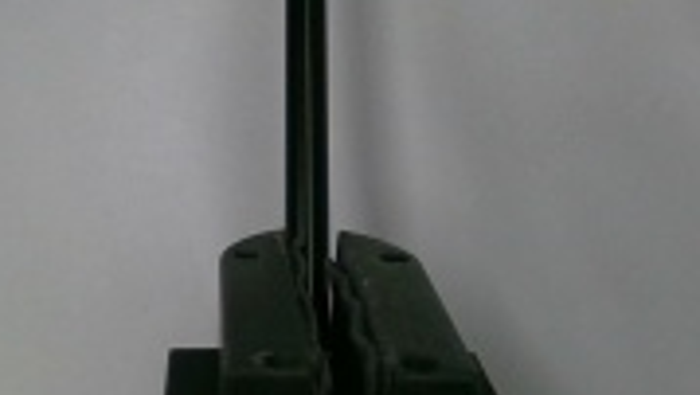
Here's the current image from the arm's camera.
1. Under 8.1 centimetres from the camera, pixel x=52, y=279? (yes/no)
no
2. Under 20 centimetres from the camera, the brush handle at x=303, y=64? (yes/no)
yes
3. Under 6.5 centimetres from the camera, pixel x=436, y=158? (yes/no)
no
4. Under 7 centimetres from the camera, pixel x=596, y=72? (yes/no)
no
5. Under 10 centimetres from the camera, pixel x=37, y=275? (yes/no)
no
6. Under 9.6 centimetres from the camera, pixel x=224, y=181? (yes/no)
no
